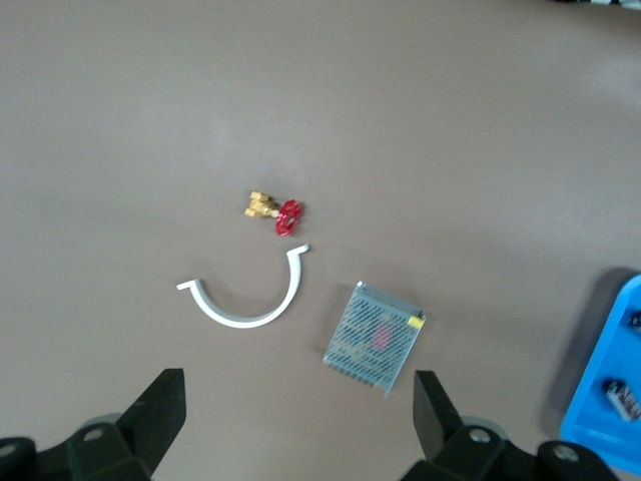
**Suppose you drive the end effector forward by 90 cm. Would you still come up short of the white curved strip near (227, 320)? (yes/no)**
no

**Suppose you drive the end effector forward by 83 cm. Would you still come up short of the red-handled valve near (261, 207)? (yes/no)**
no

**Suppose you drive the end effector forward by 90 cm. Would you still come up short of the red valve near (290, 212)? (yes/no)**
no

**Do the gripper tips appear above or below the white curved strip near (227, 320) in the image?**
The gripper tips appear below the white curved strip near (227, 320) in the image.

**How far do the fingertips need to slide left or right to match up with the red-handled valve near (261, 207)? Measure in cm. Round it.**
Close to 8 cm to the left.

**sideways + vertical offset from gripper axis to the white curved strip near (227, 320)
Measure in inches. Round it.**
You'd move 5 in to the left and 3 in down.

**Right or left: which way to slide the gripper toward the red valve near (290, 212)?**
That's left.

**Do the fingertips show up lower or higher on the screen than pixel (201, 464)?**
The fingertips are higher in the image.

